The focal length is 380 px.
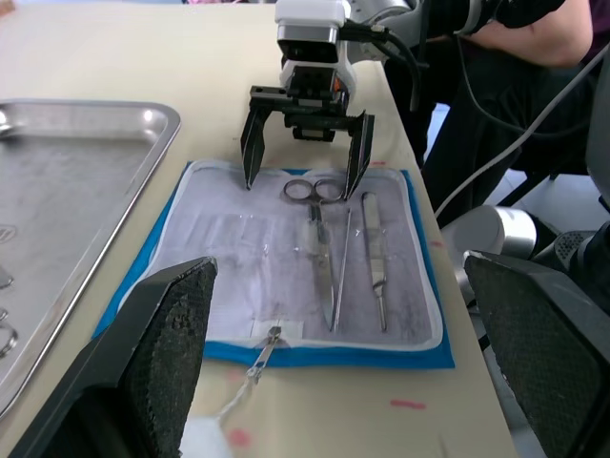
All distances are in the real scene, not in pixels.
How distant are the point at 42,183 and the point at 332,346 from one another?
0.892 ft

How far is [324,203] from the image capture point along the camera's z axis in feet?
0.896

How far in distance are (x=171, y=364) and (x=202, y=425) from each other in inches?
4.61

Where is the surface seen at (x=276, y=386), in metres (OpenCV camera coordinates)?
(-0.014, 0.077, 0.179)

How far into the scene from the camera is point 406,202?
27.0cm

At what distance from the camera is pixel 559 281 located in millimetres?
73

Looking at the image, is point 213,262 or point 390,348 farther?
point 390,348

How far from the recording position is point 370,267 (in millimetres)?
231

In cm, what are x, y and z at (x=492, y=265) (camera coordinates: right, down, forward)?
(4.4, 0.9, 8.9)

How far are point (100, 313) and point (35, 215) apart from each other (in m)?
0.123

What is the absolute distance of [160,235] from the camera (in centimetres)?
24.6

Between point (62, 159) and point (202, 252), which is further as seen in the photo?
point (62, 159)

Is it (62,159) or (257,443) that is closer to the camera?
(257,443)

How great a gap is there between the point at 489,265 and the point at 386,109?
32.8 centimetres

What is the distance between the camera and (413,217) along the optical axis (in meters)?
0.265

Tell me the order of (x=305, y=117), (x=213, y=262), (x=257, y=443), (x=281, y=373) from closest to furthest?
(x=213, y=262), (x=257, y=443), (x=281, y=373), (x=305, y=117)

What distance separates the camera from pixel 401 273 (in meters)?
0.227

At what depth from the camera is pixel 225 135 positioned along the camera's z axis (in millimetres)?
343

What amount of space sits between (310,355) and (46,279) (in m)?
0.173

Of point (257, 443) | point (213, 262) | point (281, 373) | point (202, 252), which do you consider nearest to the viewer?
point (213, 262)

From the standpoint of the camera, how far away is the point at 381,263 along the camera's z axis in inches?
9.15

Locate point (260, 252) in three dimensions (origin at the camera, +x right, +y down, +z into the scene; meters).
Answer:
(-0.029, 0.016, 0.237)

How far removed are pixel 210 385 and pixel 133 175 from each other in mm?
199
